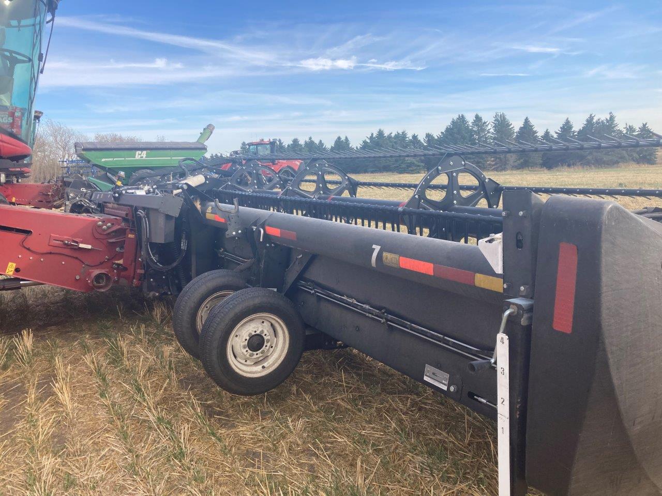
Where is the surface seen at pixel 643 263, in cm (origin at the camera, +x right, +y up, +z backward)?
(96, -5, -166)

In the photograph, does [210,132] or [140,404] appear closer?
[140,404]

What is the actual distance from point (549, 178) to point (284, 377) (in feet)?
42.2

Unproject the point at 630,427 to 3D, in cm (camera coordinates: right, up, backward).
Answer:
(93, -56, -169)

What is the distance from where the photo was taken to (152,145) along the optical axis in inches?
530

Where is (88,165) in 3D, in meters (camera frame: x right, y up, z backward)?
(-6.93, 2.36, -15.52)

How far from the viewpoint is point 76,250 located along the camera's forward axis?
432 centimetres

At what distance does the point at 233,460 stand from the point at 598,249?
1922 mm

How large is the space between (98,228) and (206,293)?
1.38 metres

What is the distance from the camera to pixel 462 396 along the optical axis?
235 centimetres

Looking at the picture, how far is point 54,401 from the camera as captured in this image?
11.0ft

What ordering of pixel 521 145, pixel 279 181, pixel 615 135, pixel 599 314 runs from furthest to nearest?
pixel 279 181
pixel 521 145
pixel 615 135
pixel 599 314

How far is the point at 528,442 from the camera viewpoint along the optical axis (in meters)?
1.82

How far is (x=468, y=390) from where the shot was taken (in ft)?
7.60

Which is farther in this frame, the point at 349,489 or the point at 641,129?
the point at 641,129

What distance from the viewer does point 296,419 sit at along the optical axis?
3023 millimetres

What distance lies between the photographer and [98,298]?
18.9ft

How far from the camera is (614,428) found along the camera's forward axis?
1676 millimetres

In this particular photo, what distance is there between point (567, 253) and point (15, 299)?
5774 millimetres

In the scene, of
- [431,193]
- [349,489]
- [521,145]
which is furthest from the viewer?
[431,193]

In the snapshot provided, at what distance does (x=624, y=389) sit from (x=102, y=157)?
13.0 m

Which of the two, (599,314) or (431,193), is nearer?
(599,314)

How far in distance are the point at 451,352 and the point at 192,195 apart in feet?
9.97
